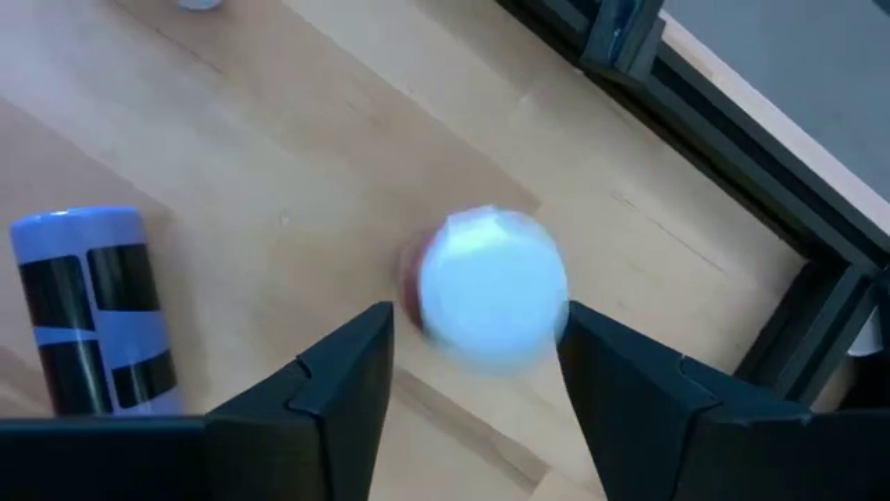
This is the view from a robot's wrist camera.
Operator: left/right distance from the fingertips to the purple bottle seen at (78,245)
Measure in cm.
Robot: left 11.9 cm
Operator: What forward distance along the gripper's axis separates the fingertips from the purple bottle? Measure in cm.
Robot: ~3.0 cm
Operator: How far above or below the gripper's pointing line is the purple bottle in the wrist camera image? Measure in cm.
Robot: up 0.9 cm
